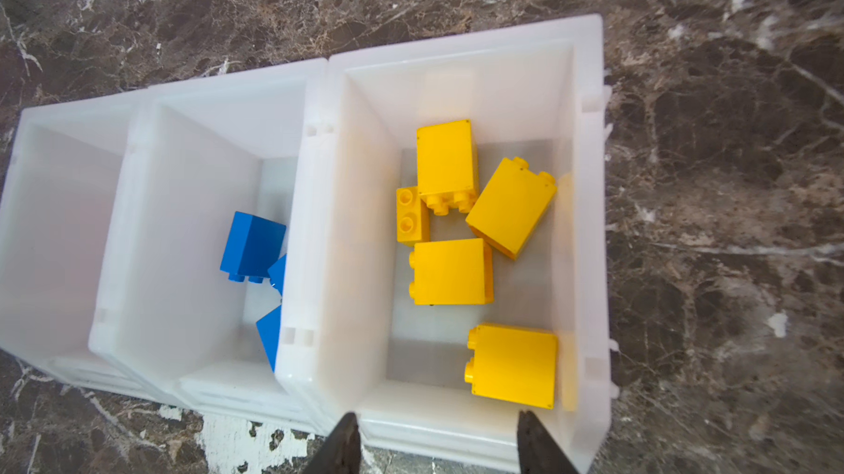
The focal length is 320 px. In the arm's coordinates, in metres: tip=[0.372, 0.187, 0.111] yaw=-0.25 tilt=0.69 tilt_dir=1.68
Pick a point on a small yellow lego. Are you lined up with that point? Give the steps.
Small yellow lego: pixel (509, 371)
Spot straight below the gripper: (470, 382)
Offset right in the image ≈ 0.019 m
Offset up in the image ≈ 0.006 m
Image right, in the arm's axes = (cos(yaw), sin(yaw)) = (cos(-0.25), sin(-0.25)) = (0.969, -0.247)
Image up, in the arm's axes = (-sin(yaw), cos(yaw)) = (0.247, 0.969)
Move = offset right × image right + offset up × image up = 0.019 × (0.969, -0.247) + 0.006 × (0.247, 0.969) = (0.020, 0.001) m
Goal = tip + move = (0.372, 0.187) + (0.020, 0.001) = (0.392, 0.188) m
Length of the move = √(0.020² + 0.001²) = 0.02002 m
Lined up (within 0.02 m)? 0.02002 ≥ 0.02, so no
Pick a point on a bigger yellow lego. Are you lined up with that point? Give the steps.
Bigger yellow lego: pixel (447, 149)
Spot straight below the gripper: (470, 382)
Offset right in the image ≈ -0.011 m
Offset up in the image ≈ 0.116 m
Image right, in the arm's axes = (cos(yaw), sin(yaw)) = (cos(-0.25), sin(-0.25)) = (0.969, -0.247)
Image up, in the arm's axes = (-sin(yaw), cos(yaw)) = (0.247, 0.969)
Move = offset right × image right + offset up × image up = -0.011 × (0.969, -0.247) + 0.116 × (0.247, 0.969) = (0.018, 0.115) m
Goal = tip + move = (0.372, 0.187) + (0.018, 0.115) = (0.390, 0.302) m
Length of the move = √(0.018² + 0.115²) = 0.116 m
Lined up (within 0.02 m)? 0.116 ≥ 0.02, so no
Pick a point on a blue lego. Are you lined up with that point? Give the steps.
Blue lego: pixel (257, 235)
Spot straight below the gripper: (470, 382)
Offset right in the image ≈ -0.143 m
Offset up in the image ≈ 0.080 m
Image right, in the arm's axes = (cos(yaw), sin(yaw)) = (cos(-0.25), sin(-0.25)) = (0.969, -0.247)
Image up, in the arm's axes = (-sin(yaw), cos(yaw)) = (0.247, 0.969)
Move = offset right × image right + offset up × image up = -0.143 × (0.969, -0.247) + 0.080 × (0.247, 0.969) = (-0.119, 0.113) m
Goal = tip + move = (0.372, 0.187) + (-0.119, 0.113) = (0.253, 0.300) m
Length of the move = √((-0.119)² + 0.113²) = 0.164 m
Lined up (within 0.02 m)? 0.164 ≥ 0.02, so no
